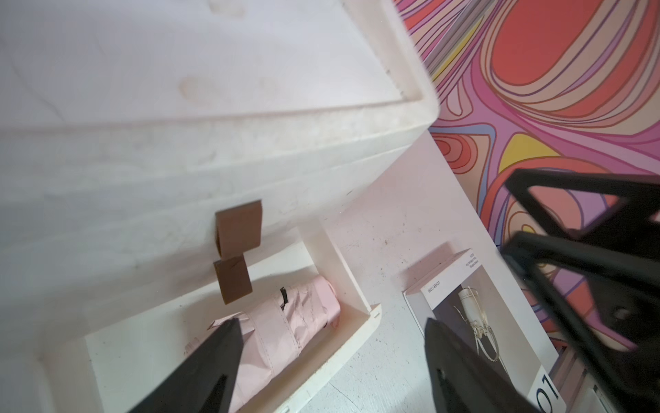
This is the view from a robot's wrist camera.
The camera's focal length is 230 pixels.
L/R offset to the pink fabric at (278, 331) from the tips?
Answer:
left: 5.5 cm
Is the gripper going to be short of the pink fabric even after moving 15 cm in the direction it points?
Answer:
no
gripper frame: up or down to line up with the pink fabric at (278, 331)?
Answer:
down
